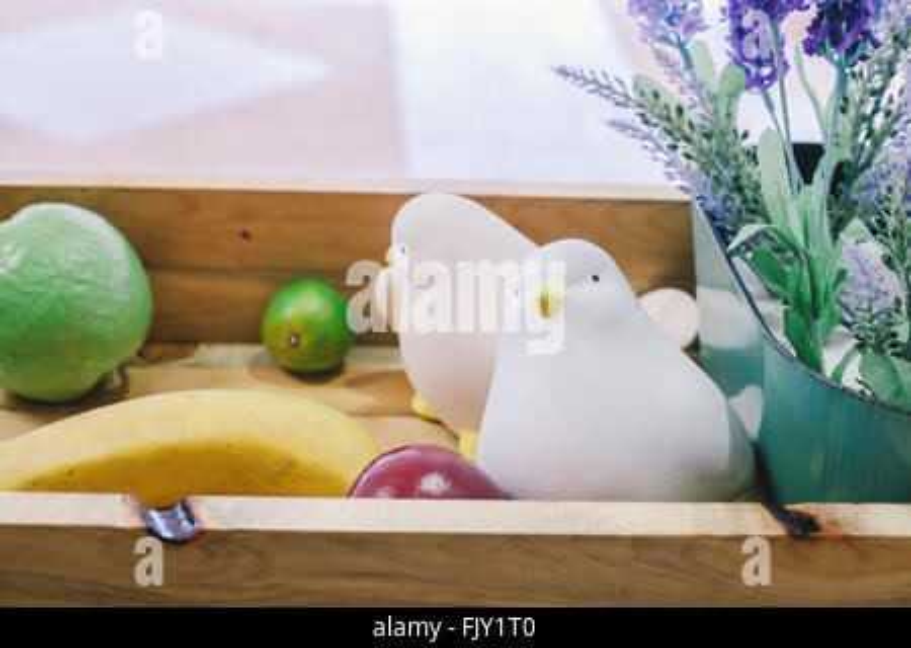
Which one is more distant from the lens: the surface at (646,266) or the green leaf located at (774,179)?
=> Between the green leaf located at (774,179) and the surface at (646,266), the one that lies farther from the camera is the surface at (646,266).
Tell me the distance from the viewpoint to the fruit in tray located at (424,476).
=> The picture puts the fruit in tray located at (424,476) at a depth of 61.6 cm.
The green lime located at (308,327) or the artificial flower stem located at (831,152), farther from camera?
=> Of the green lime located at (308,327) and the artificial flower stem located at (831,152), the one with the larger depth is the green lime.
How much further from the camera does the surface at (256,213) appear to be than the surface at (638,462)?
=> The surface at (256,213) is farther from the camera than the surface at (638,462) by 20.5 cm.
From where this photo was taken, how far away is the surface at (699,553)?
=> The picture puts the surface at (699,553) at a depth of 55.9 cm.
